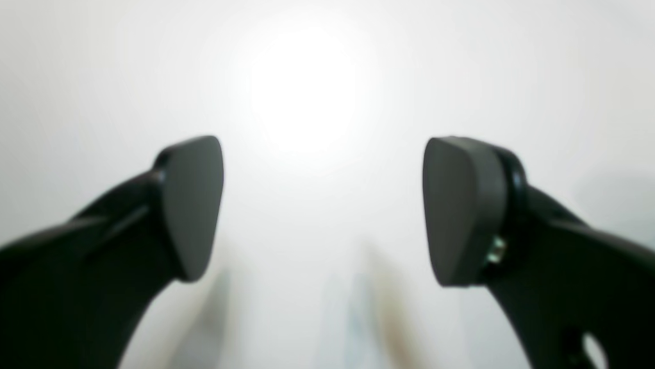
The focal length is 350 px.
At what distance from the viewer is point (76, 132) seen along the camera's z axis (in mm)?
222

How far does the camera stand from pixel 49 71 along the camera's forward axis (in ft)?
0.75

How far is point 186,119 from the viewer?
22.5 centimetres

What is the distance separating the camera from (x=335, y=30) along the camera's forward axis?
23.5 cm

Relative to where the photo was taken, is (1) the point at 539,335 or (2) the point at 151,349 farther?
(2) the point at 151,349

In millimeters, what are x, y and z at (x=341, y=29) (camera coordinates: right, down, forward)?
(10, -105, 235)

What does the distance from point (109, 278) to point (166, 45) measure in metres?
0.21

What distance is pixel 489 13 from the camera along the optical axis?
238 millimetres

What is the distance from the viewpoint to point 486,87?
0.23 m

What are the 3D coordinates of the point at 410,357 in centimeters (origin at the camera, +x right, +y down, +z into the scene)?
(4.8, 10.1, 20.4)

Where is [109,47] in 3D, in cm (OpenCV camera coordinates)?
(-14.7, -9.3, 23.2)

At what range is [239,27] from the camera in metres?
0.23

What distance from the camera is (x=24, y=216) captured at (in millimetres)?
214

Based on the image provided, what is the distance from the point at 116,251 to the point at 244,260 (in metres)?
0.15

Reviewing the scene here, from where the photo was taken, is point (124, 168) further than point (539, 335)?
Yes

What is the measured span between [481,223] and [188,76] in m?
0.21

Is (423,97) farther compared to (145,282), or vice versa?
(423,97)

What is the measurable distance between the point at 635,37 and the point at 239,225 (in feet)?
0.97

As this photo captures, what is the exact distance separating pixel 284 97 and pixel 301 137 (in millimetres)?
30

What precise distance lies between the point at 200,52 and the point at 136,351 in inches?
7.50

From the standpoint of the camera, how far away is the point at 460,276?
8.1 cm
